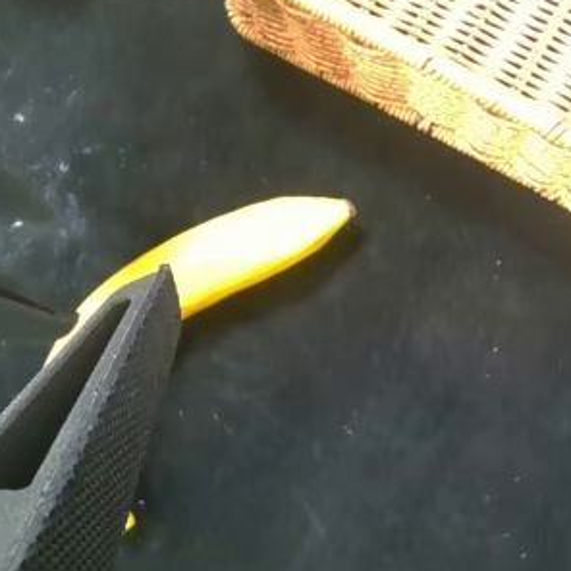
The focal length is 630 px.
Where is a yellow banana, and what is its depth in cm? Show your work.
Position in the image: (222, 255)
Opposite edges: (176, 236), (209, 303)
Span in the image = √((209 − 176)² + (303 − 236)²) = 75 px
True span ≈ 3.5 cm
Depth = focal length × true span ÷ span in the image = 630 × 3.5 ÷ 75 = 29.4 cm
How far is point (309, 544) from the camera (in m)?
0.286
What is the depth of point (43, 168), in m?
0.327
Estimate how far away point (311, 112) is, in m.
0.313
